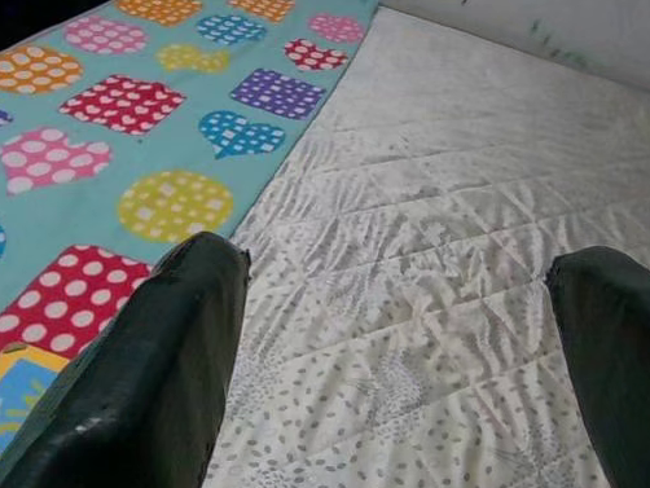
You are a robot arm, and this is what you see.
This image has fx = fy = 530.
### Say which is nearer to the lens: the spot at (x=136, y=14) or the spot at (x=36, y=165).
spot at (x=36, y=165)

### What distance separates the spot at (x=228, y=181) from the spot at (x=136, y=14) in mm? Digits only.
475

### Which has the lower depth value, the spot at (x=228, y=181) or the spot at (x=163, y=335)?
spot at (x=163, y=335)

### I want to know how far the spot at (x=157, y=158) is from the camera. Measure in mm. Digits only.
678

